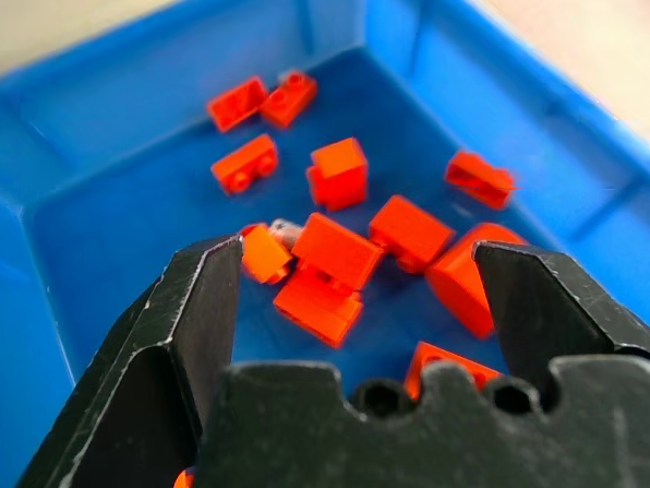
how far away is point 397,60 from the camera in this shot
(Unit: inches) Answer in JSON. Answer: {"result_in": 9.2}
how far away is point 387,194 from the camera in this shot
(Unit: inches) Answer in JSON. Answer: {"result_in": 8.2}
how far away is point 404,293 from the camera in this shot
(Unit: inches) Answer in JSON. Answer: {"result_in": 7.4}
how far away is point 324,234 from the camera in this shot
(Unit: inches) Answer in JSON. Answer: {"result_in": 6.8}
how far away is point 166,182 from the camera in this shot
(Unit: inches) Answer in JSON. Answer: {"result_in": 9.1}
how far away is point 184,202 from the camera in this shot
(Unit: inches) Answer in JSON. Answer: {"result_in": 8.8}
